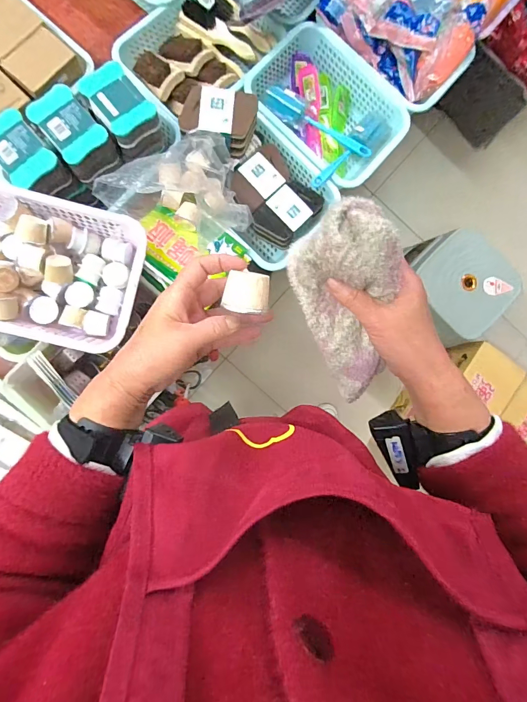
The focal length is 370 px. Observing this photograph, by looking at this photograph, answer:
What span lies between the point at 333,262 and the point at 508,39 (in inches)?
59.26

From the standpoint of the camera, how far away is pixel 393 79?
0.803m

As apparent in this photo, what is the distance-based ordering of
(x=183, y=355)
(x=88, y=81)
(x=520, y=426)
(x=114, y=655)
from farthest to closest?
(x=520, y=426) → (x=88, y=81) → (x=183, y=355) → (x=114, y=655)

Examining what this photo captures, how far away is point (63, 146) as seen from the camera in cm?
58.8

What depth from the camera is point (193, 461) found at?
0.786 ft

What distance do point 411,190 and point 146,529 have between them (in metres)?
1.576

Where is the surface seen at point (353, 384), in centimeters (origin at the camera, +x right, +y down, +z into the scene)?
(8.9, 3.3, 36.9)

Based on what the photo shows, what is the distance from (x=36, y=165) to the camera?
0.580 meters

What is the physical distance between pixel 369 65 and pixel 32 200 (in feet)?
2.367

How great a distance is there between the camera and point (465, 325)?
3.648 ft

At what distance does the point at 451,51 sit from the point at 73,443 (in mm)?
980

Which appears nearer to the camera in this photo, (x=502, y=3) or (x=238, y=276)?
(x=238, y=276)

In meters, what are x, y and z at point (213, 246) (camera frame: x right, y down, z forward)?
(-0.092, -0.194, 0.683)

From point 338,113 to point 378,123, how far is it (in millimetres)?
88

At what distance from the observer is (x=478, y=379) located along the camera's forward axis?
3.470ft

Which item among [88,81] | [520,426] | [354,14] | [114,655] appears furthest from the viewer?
[520,426]

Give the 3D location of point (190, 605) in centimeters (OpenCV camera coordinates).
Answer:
(-3.3, 11.3, 16.5)

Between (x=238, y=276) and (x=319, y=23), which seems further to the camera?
(x=319, y=23)

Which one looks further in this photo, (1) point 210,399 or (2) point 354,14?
(1) point 210,399

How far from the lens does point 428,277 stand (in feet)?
3.503

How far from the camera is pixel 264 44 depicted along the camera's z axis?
765mm

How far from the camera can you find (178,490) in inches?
8.61

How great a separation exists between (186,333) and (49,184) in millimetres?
498
